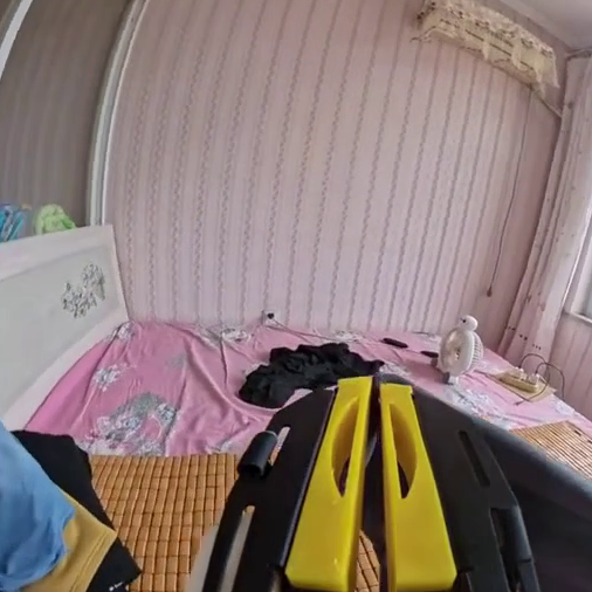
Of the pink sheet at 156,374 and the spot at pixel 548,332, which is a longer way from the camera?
The spot at pixel 548,332.
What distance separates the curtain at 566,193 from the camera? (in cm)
~191 centimetres.
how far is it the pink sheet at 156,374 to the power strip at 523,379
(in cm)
~192 centimetres.
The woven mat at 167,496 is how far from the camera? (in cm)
~77 centimetres.
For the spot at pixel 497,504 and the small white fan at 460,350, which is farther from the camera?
The small white fan at 460,350.
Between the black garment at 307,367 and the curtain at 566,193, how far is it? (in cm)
~230 centimetres.
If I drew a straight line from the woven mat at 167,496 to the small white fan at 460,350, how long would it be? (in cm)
~143 centimetres.
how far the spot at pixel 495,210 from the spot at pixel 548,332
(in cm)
~102 centimetres.
